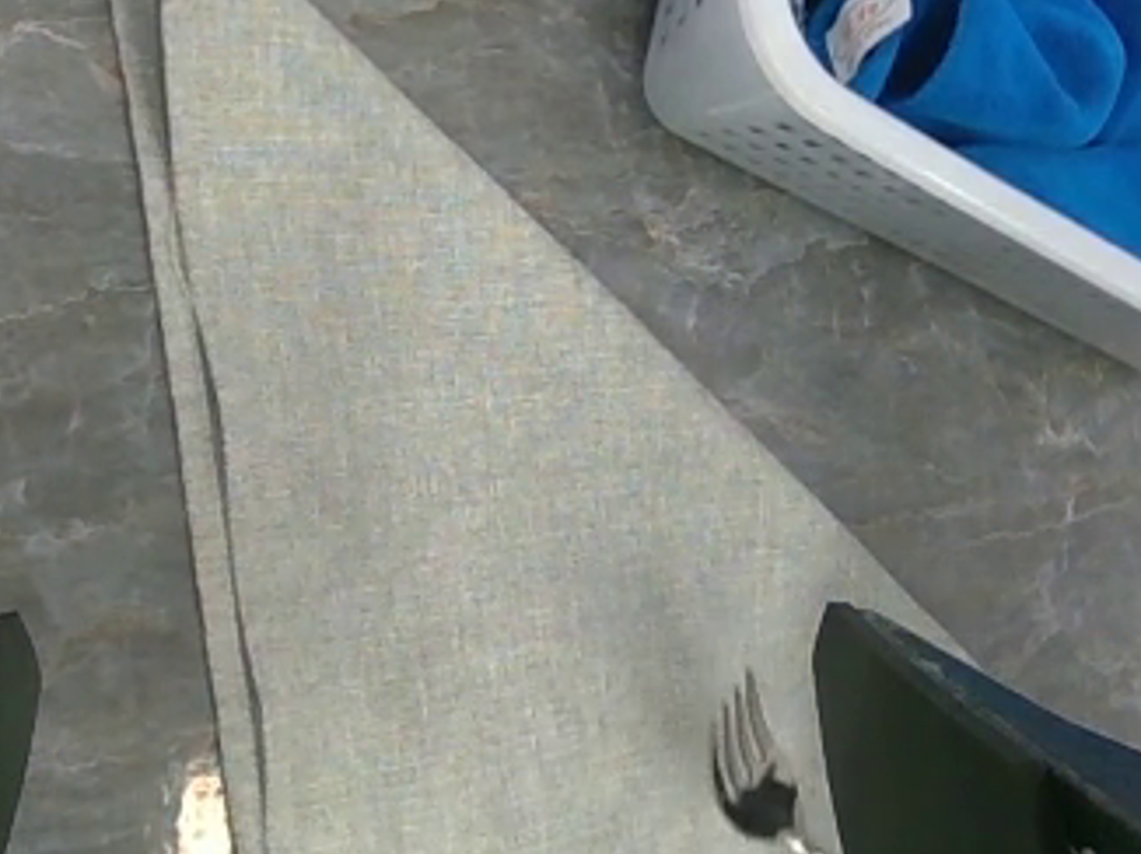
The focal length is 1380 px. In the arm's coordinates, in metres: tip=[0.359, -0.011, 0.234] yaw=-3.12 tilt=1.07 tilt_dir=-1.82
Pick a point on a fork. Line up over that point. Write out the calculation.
Fork: at (754, 792)
Spot straight below the gripper: (40, 651)
Offset right in the picture ~ 0.223 m
Offset up in the picture ~ -0.045 m
Picture right, in the arm's axes = (cos(yaw), sin(yaw)) = (cos(-3.12), sin(-3.12)) = (-1.000, -0.022)
Picture up, in the arm's axes = (-sin(yaw), cos(yaw)) = (0.022, -1.000)
Move = offset right * picture right + offset up * picture up = 0.223 * (-1.000, -0.022) + (-0.045) * (0.022, -1.000) = (-0.224, 0.040) m
New position = tip + move = (0.359, -0.011) + (-0.224, 0.040) = (0.135, 0.029) m
Distance to move = sqrt((-0.224)**2 + 0.040**2) = 0.228 m
Lined up before the move (within 0.02 m)? 0.228 >= 0.02, so no
